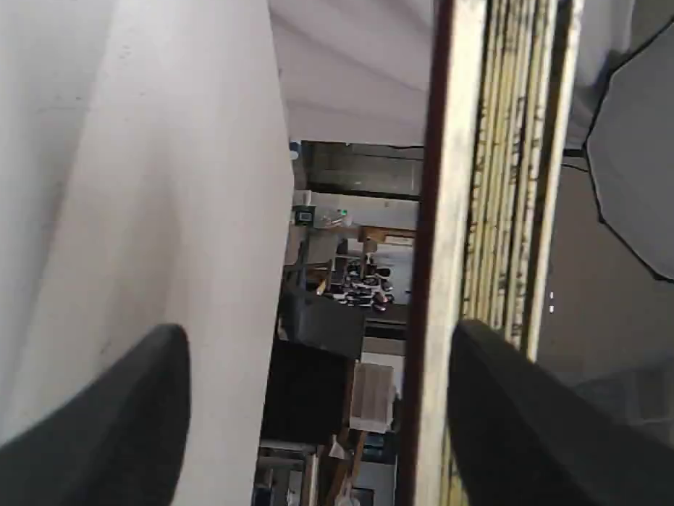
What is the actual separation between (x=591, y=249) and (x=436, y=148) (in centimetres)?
465.7

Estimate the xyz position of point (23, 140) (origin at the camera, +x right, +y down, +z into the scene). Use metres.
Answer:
(-0.077, -0.027, 0.156)

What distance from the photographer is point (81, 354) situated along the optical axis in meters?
0.215

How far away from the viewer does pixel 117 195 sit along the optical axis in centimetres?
22.8

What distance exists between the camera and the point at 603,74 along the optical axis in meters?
2.250

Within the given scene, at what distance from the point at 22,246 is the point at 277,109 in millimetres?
453

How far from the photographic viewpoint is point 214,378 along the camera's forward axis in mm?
448

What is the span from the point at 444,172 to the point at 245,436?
52.9 cm

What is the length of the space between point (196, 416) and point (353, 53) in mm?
1795

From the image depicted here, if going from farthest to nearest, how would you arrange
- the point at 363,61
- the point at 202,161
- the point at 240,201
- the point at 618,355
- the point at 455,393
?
the point at 618,355 > the point at 363,61 > the point at 240,201 > the point at 202,161 > the point at 455,393

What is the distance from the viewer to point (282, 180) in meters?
0.695

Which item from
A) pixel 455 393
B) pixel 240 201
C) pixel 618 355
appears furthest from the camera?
pixel 618 355

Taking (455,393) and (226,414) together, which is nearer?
(455,393)

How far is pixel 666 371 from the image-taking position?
425.2 centimetres

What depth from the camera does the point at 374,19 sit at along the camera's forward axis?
1.891 metres

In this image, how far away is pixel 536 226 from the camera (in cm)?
18.4

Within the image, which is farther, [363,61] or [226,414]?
[363,61]

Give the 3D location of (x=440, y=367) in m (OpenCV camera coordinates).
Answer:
(0.024, 0.026, 0.154)

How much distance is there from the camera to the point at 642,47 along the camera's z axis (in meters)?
2.193

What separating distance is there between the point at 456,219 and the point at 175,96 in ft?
0.564

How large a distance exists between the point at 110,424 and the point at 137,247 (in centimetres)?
18.6

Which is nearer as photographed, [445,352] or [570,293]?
[445,352]

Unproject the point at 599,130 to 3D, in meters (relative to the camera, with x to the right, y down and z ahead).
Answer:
(0.877, -0.412, 2.207)
